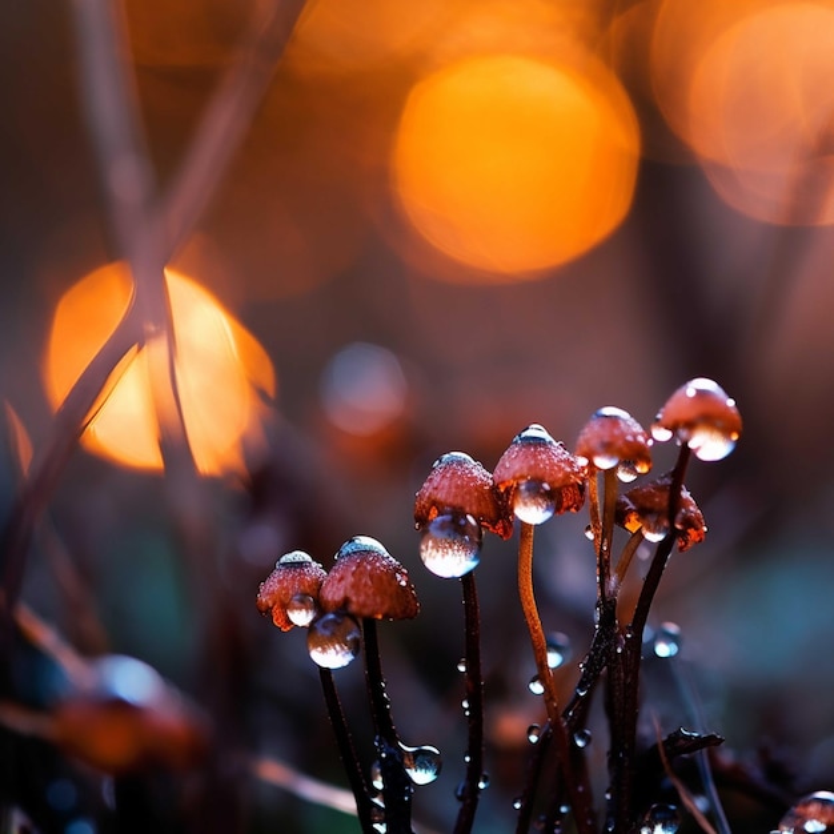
the thin plant stem at 632,665 depth value (centimeters):
6.8
